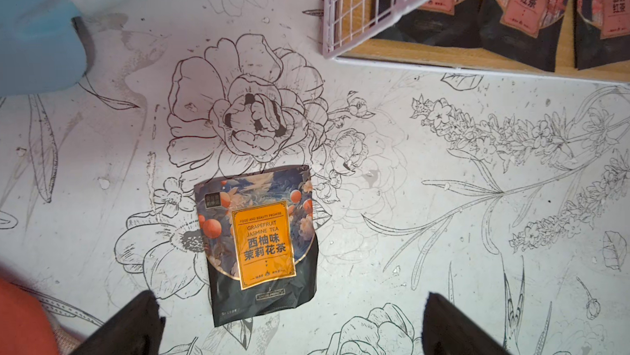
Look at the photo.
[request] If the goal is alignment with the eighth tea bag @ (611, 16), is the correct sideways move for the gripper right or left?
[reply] right
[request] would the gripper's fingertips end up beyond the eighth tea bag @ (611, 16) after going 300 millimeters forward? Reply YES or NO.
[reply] YES
